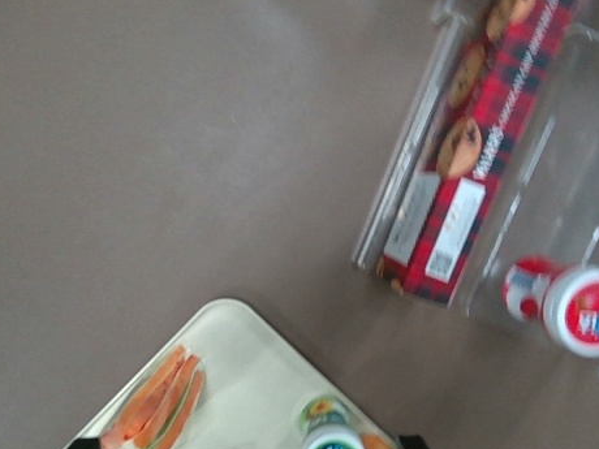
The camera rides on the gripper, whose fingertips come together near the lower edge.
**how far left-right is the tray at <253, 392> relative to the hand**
2.4 centimetres left

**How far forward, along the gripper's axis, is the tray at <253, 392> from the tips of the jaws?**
33.1 centimetres

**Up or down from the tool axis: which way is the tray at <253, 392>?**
down

